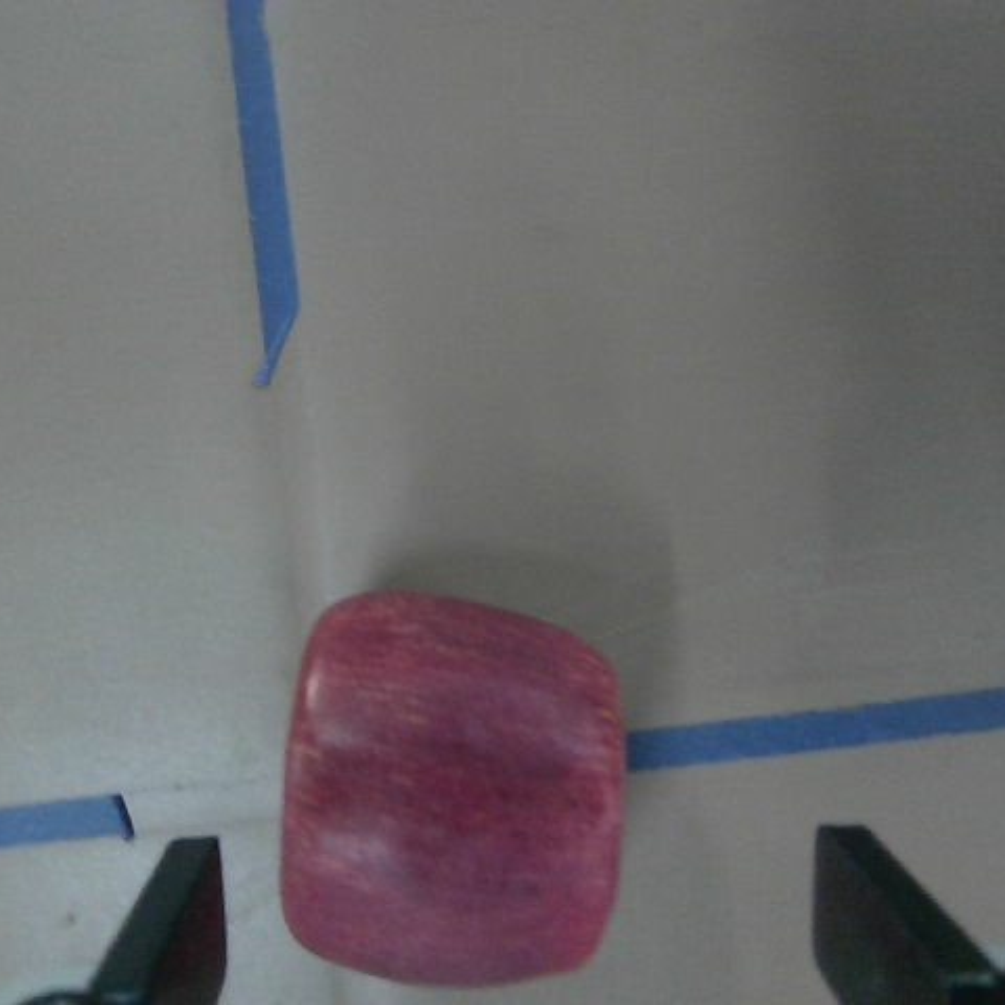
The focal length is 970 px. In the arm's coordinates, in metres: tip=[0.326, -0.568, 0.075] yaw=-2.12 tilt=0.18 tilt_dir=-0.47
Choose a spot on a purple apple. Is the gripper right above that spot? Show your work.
Purple apple: pixel (451, 828)
Going straight down, the gripper lands at: (504, 815)
Offset right in the image ≈ -0.011 m
Offset up in the image ≈ -0.002 m
Image right, in the arm's axes = (cos(yaw), sin(yaw)) = (cos(-2.12), sin(-2.12)) = (-0.522, -0.853)
Image up, in the arm's axes = (-sin(yaw), cos(yaw)) = (0.853, -0.522)
Move = offset right * image right + offset up * image up = -0.011 * (-0.522, -0.853) + (-0.002) * (0.853, -0.522) = (0.004, 0.010) m
Goal = tip + move = (0.326, -0.568) + (0.004, 0.010) = (0.330, -0.558) m
Distance to move = sqrt(0.004^2 + 0.010^2) = 0.011 m
Lined up (within 0.02 m)? 0.011 < 0.02, so yes
